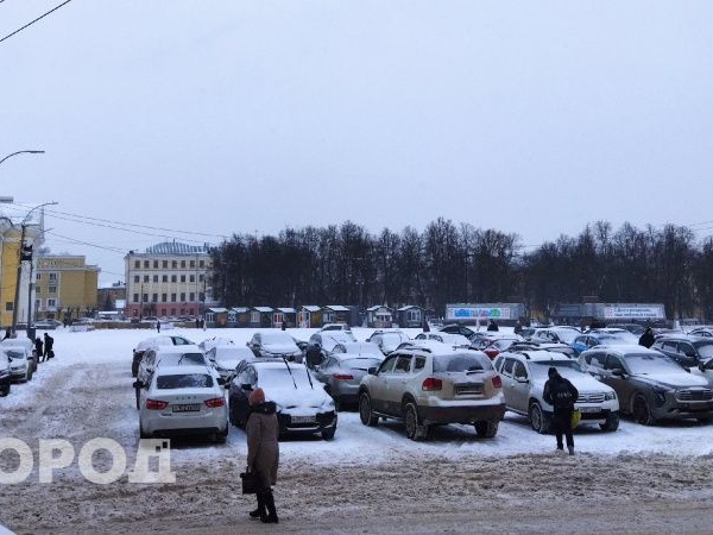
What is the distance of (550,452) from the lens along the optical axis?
1267 centimetres

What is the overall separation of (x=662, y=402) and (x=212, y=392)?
949 centimetres

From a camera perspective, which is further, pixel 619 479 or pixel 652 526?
pixel 619 479

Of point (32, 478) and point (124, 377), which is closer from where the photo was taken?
point (32, 478)

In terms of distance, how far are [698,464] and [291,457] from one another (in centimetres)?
641

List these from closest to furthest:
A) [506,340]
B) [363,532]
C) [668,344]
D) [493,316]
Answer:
1. [363,532]
2. [668,344]
3. [506,340]
4. [493,316]

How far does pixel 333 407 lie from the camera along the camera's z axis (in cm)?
1438

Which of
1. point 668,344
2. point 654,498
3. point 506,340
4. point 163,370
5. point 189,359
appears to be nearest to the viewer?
point 654,498

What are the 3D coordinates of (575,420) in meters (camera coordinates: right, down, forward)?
(4.14, 2.89, 13.87)

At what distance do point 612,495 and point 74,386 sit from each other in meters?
21.1

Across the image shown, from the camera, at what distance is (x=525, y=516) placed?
8238mm

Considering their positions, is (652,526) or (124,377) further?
(124,377)

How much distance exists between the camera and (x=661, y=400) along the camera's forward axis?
15.7 meters

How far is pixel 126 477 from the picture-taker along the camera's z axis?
34.0 ft

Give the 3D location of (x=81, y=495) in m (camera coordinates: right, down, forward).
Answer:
(-3.53, 2.92, 9.15)

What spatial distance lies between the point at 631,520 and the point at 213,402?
25.6 ft

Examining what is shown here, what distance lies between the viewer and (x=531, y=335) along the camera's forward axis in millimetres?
40105

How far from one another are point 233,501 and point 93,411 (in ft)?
36.2

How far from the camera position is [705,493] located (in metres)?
9.39

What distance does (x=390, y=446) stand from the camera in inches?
530

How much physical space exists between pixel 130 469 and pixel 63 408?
9.41m

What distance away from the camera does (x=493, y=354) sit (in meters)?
28.4

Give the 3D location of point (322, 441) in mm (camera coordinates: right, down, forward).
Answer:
(-667, 3407, 14140)
